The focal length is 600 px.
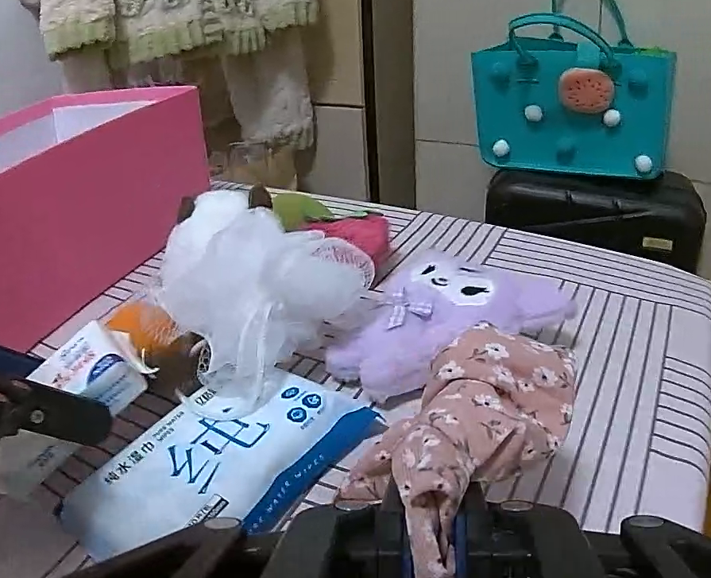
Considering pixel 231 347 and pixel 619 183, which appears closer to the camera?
pixel 231 347

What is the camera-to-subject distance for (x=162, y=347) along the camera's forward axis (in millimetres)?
264

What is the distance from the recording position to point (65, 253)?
0.338 metres

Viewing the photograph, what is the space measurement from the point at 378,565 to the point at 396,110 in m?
1.283

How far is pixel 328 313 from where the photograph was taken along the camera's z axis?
257mm

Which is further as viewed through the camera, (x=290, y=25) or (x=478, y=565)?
(x=290, y=25)

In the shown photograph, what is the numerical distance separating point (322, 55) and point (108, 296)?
3.394 ft

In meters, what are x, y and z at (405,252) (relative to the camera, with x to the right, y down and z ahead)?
(0.033, -0.024, 0.390)

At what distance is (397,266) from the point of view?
0.373 metres

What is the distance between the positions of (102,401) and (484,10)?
953 mm

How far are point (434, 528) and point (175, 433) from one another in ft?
0.471

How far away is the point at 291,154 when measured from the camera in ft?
4.269

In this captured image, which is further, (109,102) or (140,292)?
(109,102)

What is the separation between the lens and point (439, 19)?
985mm

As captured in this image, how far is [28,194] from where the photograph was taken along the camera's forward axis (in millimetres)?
304

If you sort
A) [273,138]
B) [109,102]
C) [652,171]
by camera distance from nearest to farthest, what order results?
1. [109,102]
2. [652,171]
3. [273,138]

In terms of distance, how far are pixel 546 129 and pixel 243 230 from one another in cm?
70.1

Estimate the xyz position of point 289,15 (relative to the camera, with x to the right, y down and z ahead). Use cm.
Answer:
(-14.1, -53.6, 107.3)

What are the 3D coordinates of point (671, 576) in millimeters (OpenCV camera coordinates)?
(43, 39, 66)

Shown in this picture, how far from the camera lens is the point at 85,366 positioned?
22.3cm

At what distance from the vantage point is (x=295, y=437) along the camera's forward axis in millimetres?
217

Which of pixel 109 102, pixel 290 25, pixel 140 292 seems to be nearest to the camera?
pixel 140 292

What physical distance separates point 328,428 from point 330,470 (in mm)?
16
